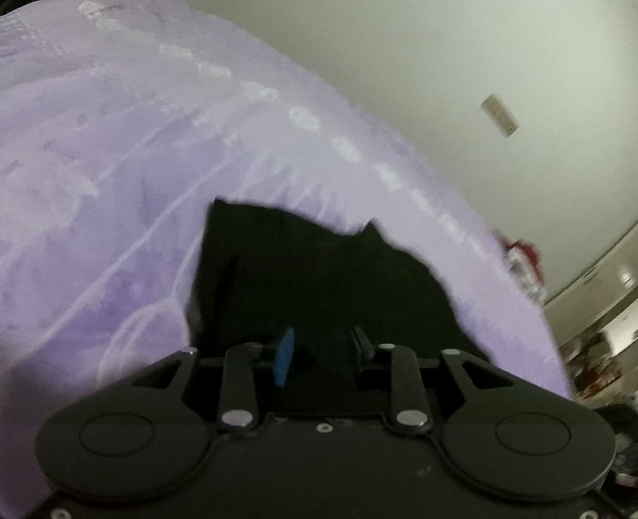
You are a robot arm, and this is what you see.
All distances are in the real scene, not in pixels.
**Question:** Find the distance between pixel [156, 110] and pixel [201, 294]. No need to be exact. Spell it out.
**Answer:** twenty-four centimetres

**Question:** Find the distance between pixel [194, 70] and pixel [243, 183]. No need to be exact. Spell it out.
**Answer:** thirty centimetres

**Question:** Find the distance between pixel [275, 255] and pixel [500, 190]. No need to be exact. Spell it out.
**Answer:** one hundred sixty-two centimetres

